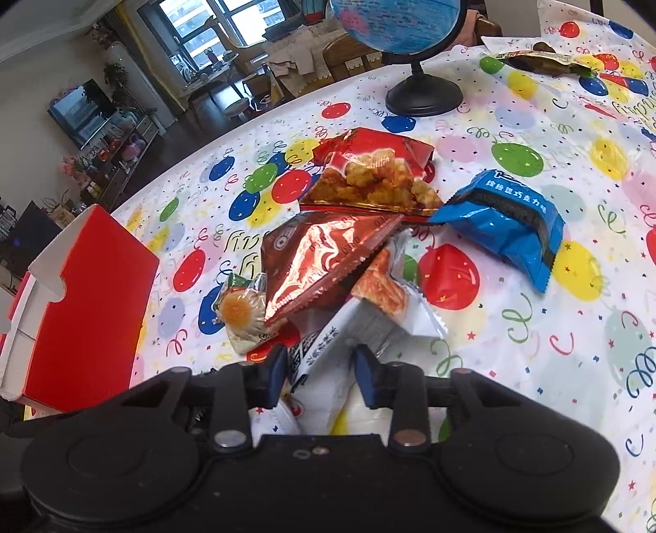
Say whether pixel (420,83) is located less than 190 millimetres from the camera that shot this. Nope.
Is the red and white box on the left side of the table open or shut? Open
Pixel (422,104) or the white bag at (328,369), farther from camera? Pixel (422,104) is more distant.
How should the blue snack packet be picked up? Grip it gently so that the packaging does not burst and its contents are not crushed.
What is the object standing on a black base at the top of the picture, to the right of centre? A globe
